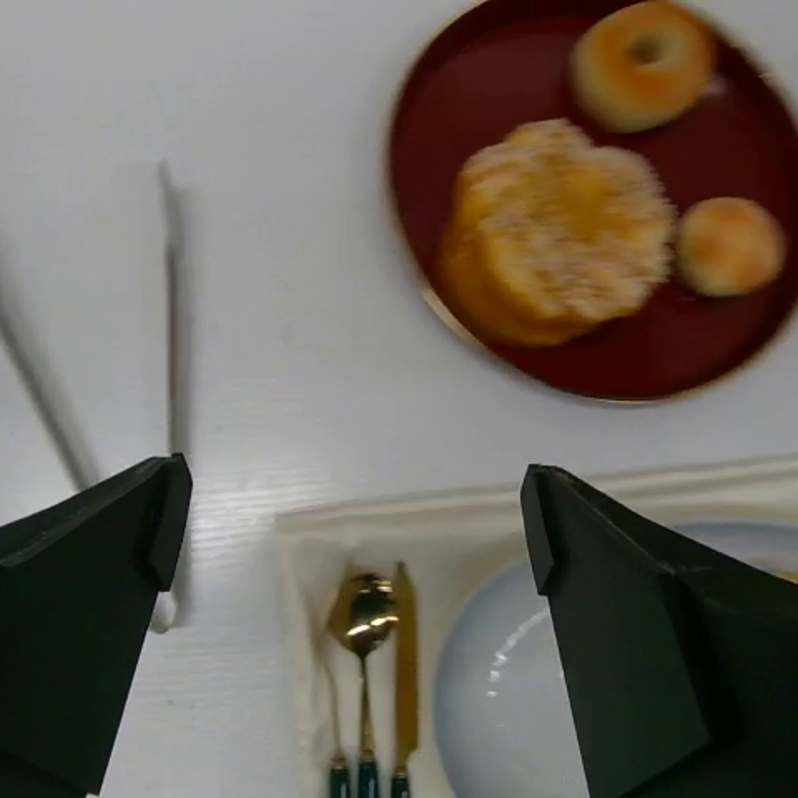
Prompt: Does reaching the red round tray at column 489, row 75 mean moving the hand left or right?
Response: right

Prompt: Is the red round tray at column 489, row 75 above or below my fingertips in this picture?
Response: above

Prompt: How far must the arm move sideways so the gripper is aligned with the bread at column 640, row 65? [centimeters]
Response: right: 17.5 centimeters

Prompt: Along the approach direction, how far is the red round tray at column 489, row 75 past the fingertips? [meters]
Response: 0.384 meters

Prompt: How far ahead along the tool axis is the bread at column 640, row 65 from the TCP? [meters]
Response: 0.360 meters

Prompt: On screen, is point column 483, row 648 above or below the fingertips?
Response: below

